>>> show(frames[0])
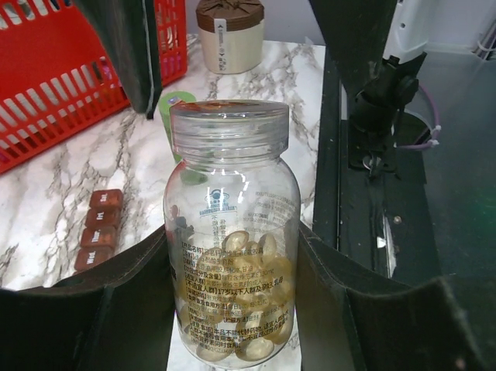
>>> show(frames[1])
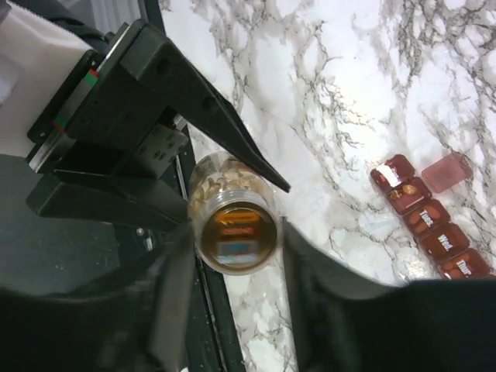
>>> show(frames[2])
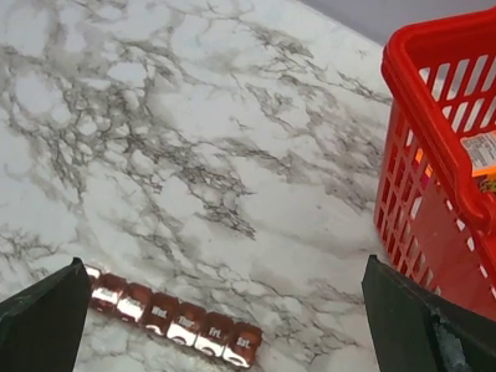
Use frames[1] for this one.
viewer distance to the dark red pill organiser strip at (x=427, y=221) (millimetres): 307
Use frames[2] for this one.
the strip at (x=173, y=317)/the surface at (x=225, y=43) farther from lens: surface at (x=225, y=43)
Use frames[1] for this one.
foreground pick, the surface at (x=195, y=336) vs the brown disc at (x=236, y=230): brown disc at (x=236, y=230)
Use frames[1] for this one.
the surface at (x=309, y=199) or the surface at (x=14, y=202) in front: surface at (x=309, y=199)
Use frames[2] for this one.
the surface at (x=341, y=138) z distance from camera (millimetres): 595
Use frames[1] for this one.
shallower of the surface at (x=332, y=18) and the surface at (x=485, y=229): surface at (x=485, y=229)
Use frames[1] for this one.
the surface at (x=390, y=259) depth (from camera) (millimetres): 336
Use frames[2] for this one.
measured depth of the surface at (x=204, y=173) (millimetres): 573
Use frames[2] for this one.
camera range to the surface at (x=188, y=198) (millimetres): 556
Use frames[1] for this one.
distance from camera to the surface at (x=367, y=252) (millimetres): 345
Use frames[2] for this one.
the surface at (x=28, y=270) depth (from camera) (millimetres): 514
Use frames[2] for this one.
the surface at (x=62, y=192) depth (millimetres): 563
